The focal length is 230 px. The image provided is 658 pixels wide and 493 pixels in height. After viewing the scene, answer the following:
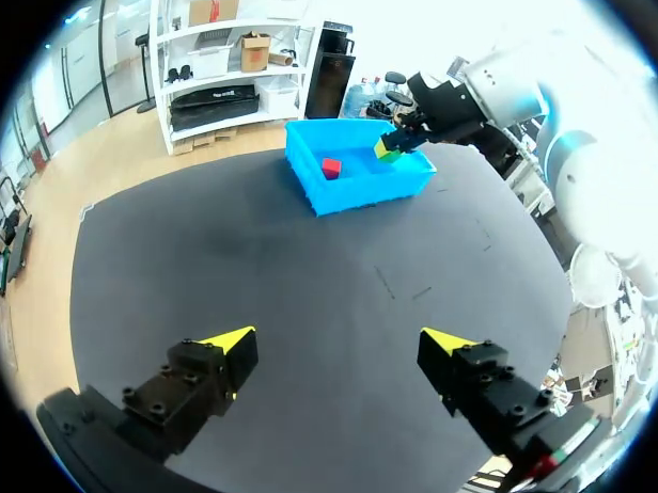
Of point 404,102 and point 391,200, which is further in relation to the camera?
point 404,102

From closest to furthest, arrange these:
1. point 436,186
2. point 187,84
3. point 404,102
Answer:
point 436,186 → point 187,84 → point 404,102

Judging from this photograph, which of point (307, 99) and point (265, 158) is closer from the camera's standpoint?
point (265, 158)

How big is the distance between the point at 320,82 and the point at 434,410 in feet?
6.813

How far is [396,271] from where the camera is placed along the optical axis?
306 millimetres

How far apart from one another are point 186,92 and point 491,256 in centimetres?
214.2

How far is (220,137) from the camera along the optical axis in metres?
1.484

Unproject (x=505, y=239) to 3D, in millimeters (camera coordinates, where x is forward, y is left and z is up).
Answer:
(416, -422, 18)

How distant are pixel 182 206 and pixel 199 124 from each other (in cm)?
150.8

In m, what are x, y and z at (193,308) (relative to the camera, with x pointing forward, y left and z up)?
(0.226, 0.161, -0.073)

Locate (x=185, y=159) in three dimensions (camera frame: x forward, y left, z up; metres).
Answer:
(1.311, 1.054, 0.636)

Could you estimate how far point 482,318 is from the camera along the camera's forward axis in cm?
29.0

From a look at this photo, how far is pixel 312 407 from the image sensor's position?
196 mm

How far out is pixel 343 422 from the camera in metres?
0.191

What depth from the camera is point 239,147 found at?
4.772ft

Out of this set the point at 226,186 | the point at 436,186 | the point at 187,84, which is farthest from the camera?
the point at 187,84

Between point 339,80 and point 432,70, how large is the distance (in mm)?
1324

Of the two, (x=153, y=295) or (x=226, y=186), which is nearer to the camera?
(x=153, y=295)

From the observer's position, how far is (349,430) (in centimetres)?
18.6

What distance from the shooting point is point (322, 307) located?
0.854ft

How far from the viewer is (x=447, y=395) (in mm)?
69

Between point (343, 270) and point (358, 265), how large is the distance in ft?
0.076

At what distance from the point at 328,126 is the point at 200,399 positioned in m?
0.418
